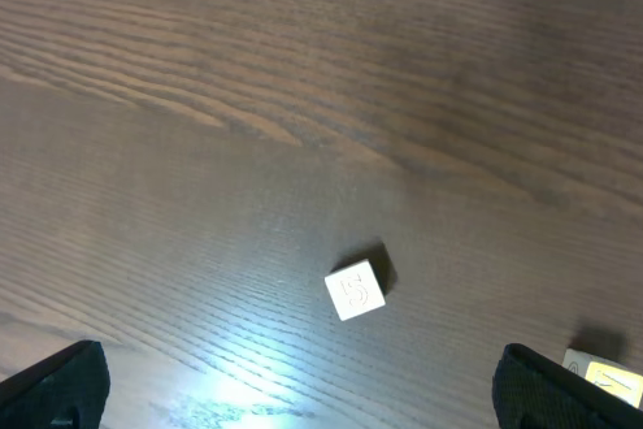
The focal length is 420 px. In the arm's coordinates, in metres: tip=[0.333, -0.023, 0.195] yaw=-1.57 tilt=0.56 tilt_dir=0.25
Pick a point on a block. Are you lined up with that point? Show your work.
Block: at (355, 291)
Spot straight below the gripper: (336, 291)
Gap right in the image ≈ 0.012 m
Gap up in the image ≈ 0.000 m
Image right, in the arm's axes = (cos(yaw), sin(yaw)) = (cos(-1.57), sin(-1.57)) = (0.001, -1.000)
Image up, in the arm's axes = (-sin(yaw), cos(yaw)) = (1.000, 0.001)
Move = gap right × image right + gap up × image up = 0.012 × (0.001, -1.000) + 0.000 × (1.000, 0.001) = (0.000, -0.012) m
New position = tip + move = (0.333, -0.023) + (0.000, -0.012) = (0.333, -0.035) m
Distance to move = √(0.000² + (-0.012)²) = 0.012 m
Lined up (within 0.02 m)? 0.012 < 0.02, so yes
